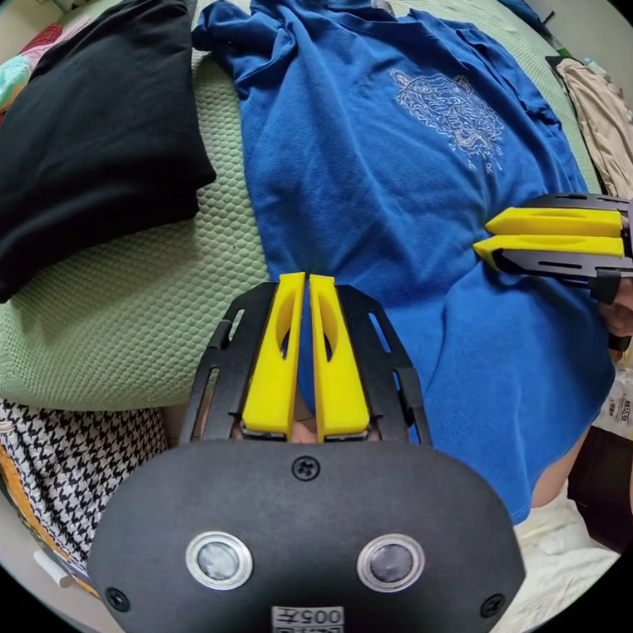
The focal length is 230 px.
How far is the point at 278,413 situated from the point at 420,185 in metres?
0.16

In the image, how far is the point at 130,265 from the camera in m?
0.14

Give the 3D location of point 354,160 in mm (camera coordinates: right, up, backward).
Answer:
(25, 97, -124)

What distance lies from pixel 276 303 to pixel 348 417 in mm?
57

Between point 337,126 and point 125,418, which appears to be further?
point 125,418

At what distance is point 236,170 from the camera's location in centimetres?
13.7

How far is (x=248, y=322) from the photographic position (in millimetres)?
92

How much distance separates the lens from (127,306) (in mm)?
140

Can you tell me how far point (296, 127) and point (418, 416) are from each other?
175 mm

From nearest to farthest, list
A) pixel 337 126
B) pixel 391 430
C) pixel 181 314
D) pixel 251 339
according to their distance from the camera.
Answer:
pixel 391 430 < pixel 251 339 < pixel 337 126 < pixel 181 314

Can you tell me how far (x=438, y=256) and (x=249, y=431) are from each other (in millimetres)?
152

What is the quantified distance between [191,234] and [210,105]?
114mm

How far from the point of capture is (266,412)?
0.221 feet

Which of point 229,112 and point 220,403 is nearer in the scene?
point 220,403

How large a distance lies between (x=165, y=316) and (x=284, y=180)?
4.96 inches

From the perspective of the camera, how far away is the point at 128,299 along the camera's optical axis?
0.14 m

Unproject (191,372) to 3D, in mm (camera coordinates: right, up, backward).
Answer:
(-96, -45, -163)

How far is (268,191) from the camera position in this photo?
136 mm

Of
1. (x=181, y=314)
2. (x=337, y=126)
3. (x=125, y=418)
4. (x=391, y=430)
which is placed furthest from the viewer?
(x=125, y=418)

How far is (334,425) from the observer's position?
2.64 inches

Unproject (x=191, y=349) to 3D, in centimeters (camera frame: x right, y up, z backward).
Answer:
(-9.1, -2.6, -15.6)

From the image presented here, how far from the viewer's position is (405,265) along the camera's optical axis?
144 millimetres
